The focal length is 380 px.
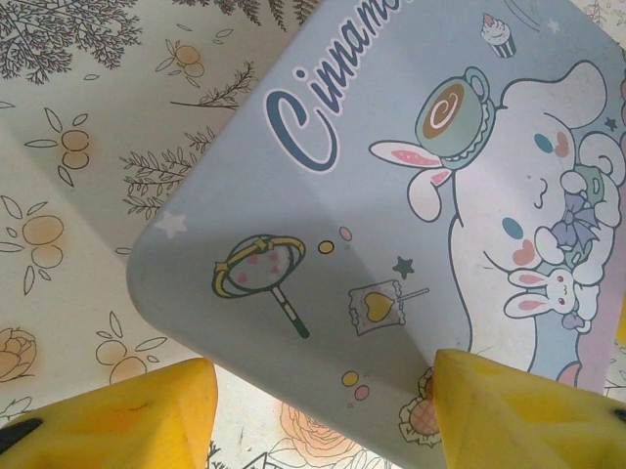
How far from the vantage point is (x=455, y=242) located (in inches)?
4.10

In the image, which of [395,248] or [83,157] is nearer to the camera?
[395,248]

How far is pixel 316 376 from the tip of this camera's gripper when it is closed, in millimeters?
8

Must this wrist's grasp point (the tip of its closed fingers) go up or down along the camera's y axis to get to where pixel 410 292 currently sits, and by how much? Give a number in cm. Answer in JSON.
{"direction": "up", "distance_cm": 2.0}

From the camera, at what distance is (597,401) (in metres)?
0.066

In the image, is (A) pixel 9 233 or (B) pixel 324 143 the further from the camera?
(A) pixel 9 233

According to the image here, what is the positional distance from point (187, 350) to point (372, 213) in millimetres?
95

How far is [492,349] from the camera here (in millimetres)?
102

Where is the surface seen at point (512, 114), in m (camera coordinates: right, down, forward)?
(0.063, -0.039, 0.121)

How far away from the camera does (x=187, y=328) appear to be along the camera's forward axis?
0.262 feet

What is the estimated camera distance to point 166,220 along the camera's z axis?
0.262ft

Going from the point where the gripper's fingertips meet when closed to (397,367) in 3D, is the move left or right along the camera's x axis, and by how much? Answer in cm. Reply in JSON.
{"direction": "right", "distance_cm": 1.8}

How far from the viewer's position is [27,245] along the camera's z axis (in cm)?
13.6

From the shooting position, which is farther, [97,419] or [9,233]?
[9,233]

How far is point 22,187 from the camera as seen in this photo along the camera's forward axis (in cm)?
13.9

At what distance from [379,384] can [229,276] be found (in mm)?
44

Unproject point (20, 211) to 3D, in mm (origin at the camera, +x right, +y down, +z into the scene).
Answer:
(-108, -9, 138)

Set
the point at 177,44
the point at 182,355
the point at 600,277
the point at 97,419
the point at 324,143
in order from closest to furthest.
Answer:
1. the point at 97,419
2. the point at 324,143
3. the point at 600,277
4. the point at 182,355
5. the point at 177,44

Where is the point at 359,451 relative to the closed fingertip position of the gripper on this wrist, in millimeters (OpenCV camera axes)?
(16, 56, 63)

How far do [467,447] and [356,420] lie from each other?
25 mm

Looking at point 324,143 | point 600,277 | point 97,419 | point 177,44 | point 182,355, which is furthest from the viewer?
point 177,44

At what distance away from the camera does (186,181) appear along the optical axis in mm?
83

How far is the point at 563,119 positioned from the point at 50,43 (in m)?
0.198

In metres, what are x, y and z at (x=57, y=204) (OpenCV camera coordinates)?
(-0.097, -0.011, 0.142)

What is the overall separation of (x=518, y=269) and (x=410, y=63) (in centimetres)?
6.7

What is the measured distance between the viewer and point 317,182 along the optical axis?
9.2 cm

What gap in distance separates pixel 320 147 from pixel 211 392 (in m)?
0.065
